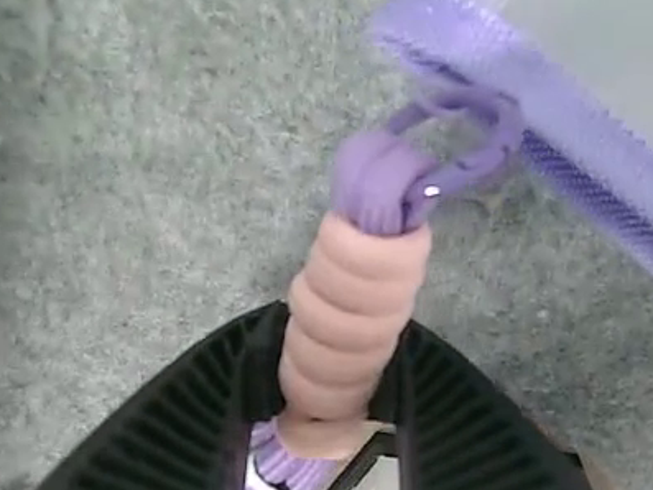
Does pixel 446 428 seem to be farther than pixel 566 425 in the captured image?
No

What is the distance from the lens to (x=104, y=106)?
0.228 m

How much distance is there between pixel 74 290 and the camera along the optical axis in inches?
9.92

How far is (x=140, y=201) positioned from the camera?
238 mm

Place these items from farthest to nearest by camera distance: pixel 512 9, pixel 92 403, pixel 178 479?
1. pixel 92 403
2. pixel 512 9
3. pixel 178 479

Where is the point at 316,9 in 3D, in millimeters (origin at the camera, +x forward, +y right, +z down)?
(209, -3, -67)

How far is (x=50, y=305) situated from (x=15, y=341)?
2.0 cm

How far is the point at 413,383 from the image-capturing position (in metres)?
0.112

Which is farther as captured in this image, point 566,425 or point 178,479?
point 566,425

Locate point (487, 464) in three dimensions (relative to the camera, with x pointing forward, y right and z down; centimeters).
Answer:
(9.5, 2.0, 2.7)

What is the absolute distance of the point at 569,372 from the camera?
0.783 ft

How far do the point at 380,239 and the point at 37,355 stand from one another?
0.634ft

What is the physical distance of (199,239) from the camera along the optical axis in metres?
0.241

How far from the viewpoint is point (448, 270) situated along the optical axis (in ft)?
0.759

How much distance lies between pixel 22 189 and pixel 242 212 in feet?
0.232

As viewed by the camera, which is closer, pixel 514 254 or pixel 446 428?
pixel 446 428

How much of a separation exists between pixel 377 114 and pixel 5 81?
113 mm

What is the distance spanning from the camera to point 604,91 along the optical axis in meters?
0.201

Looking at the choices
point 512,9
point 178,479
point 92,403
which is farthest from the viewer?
point 92,403

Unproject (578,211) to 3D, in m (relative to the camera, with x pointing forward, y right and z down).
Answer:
(0.219, 0.075, -0.010)

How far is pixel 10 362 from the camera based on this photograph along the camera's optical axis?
0.265m

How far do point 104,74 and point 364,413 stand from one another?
0.482 ft

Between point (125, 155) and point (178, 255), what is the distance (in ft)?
0.119
